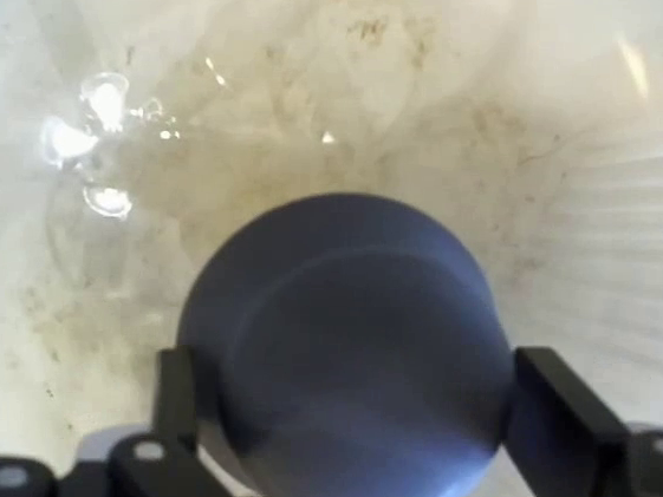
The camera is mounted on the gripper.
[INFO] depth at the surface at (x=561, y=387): 153mm
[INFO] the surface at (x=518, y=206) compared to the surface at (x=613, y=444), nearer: the surface at (x=613, y=444)
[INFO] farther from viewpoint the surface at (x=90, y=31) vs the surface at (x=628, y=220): the surface at (x=628, y=220)
